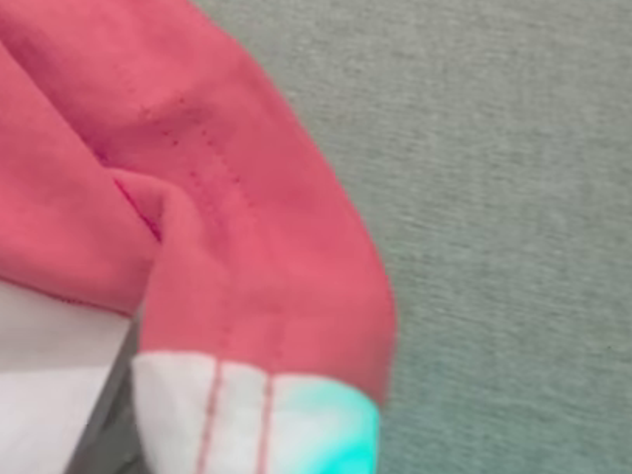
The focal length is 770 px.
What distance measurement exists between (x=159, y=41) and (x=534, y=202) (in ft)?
0.278

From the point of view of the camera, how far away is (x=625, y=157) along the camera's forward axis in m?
0.182

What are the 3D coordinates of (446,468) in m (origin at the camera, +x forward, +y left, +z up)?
(0.129, -0.021, -0.038)

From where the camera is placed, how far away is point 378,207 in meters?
0.159

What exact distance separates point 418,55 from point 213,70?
79mm

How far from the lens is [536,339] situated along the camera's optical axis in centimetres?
14.7

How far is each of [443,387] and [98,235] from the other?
6.6 cm

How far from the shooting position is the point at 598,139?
0.185 m

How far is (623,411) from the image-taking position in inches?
5.56

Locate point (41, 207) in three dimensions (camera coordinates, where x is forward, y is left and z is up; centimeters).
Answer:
(11.3, 4.2, 0.5)

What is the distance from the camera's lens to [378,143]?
171 millimetres

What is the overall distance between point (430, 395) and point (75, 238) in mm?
67

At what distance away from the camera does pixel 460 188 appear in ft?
0.548

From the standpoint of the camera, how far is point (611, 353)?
0.148 meters

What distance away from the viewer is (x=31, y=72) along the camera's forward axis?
12.9 cm

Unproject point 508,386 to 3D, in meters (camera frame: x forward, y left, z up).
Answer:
(0.140, -0.033, -0.026)

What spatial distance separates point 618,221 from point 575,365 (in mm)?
39
